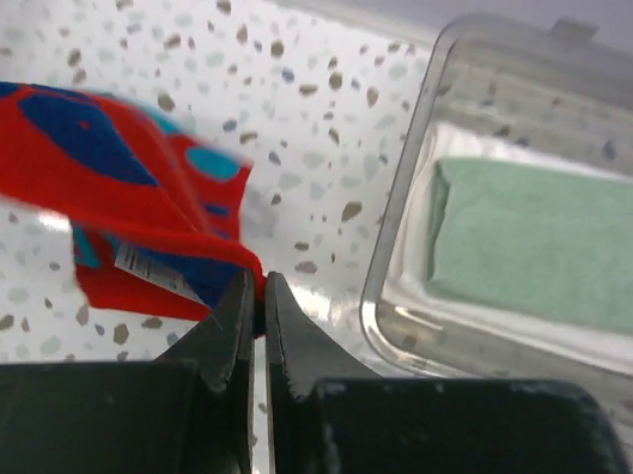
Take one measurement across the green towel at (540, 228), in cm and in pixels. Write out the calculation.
Real size: about 13.1 cm
Edge pixels: (526, 312), (550, 171)
Apparent size = sqrt((550 - 526)^2 + (312 - 171)^2) = 143 px
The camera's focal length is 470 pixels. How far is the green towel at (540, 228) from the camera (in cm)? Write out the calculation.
Distance from the camera = focal length * real size / apparent size = 470 * 13.1 / 143 = 43.1 cm
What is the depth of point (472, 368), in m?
0.428
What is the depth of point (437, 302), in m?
0.424
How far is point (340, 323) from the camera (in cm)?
43.8
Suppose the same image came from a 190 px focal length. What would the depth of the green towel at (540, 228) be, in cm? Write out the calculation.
Distance from the camera = focal length * real size / apparent size = 190 * 13.1 / 143 = 17.4 cm
